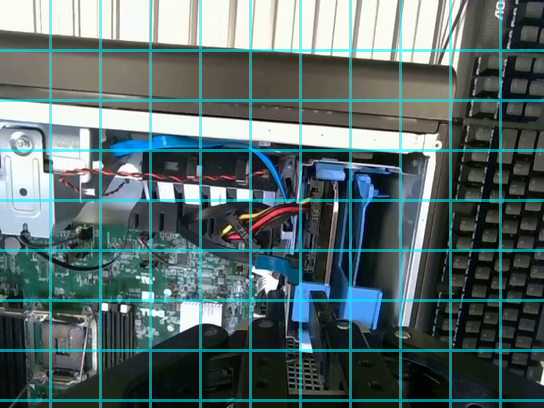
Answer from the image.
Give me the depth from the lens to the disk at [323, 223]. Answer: 20.5 centimetres.
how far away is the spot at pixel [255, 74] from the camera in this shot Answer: 17.5 centimetres.
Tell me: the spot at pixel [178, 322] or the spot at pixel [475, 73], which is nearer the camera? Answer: The spot at pixel [475, 73].
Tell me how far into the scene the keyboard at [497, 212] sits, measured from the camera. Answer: 31.8 centimetres.
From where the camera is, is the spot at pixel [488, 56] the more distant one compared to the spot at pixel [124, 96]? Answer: Yes.
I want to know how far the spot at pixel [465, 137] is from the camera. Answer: 32.2 centimetres.
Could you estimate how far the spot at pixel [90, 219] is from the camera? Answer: 36.1 centimetres.
